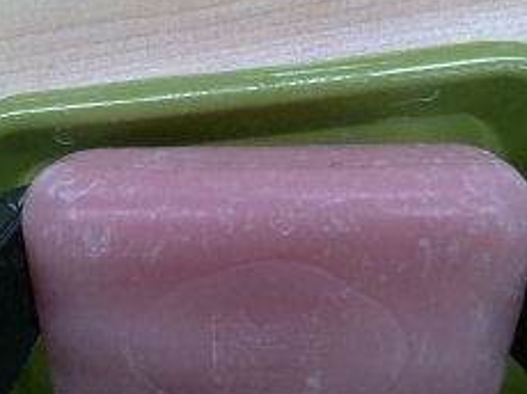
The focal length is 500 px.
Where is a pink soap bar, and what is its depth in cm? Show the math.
Position in the image: (280, 285)
Opposite edges: (37, 302), (521, 302)
Size in the image = 521 - 37 = 484 px
True size ≈ 7.5 cm
Depth = focal length × true size / size in the image = 500 × 7.5 / 484 = 7.7 cm
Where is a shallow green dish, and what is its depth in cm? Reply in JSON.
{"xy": [502, 97], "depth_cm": 9.5}
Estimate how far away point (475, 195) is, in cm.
6.9
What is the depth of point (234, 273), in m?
0.073
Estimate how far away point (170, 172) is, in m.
0.076
